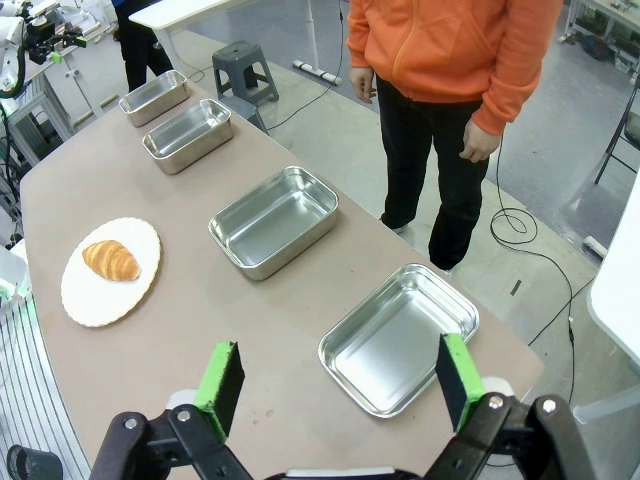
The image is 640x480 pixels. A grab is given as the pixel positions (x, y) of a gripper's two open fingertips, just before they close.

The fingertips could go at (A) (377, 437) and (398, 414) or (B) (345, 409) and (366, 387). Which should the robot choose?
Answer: B

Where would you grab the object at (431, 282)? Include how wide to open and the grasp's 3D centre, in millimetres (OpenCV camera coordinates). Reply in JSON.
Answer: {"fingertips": [[366, 286], [395, 311]], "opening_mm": 54, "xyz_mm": [80, 68, 470]}

